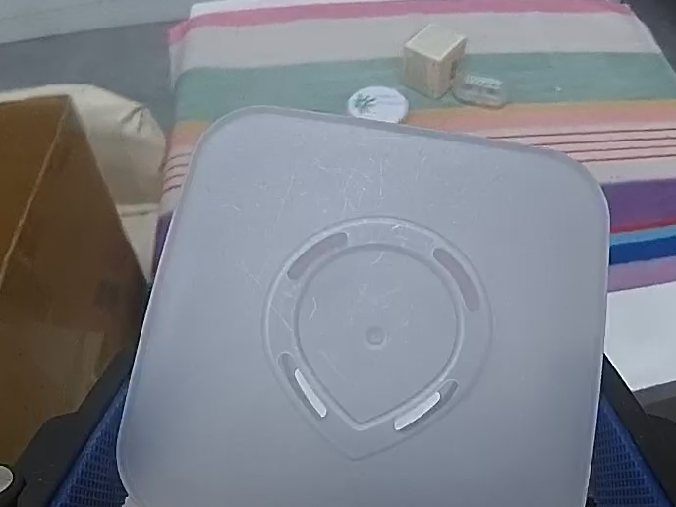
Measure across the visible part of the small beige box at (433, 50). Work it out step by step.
Real span ≈ 7.1 cm
Endpoints: (417, 90), (444, 25)
Span in pixels = √((444 − 417)² + (90 − 25)²) = 70 px
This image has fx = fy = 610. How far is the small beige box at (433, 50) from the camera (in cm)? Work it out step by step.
Depth = focal length × real span ÷ span in pixels = 610 × 7.1 ÷ 70 = 61.9 cm
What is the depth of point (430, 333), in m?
0.098
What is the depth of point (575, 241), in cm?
10.2
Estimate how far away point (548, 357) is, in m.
0.096
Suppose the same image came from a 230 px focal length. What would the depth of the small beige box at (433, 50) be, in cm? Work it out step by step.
Depth = focal length × real span ÷ span in pixels = 230 × 7.1 ÷ 70 = 23.3 cm
